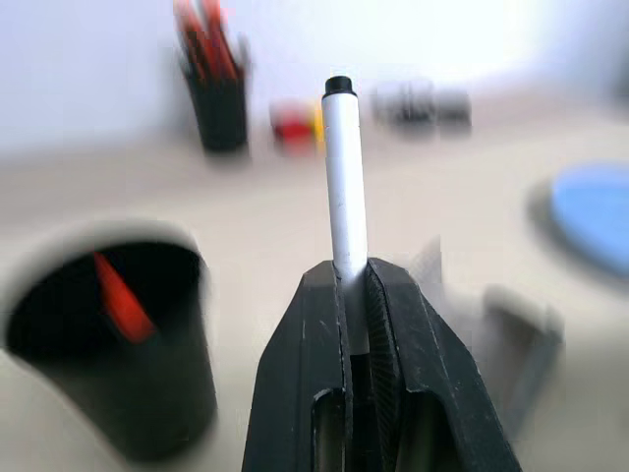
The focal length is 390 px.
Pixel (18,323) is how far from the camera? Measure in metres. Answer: Somewhere near 0.169 m.
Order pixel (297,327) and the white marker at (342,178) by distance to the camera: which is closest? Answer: Going with pixel (297,327).
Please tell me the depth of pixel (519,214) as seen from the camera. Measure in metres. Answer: The depth is 0.430 m.
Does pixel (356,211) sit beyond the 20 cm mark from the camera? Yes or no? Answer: No
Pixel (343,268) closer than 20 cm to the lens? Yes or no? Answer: Yes
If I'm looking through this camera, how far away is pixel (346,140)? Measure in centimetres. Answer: Roughly 9.9 cm from the viewpoint.
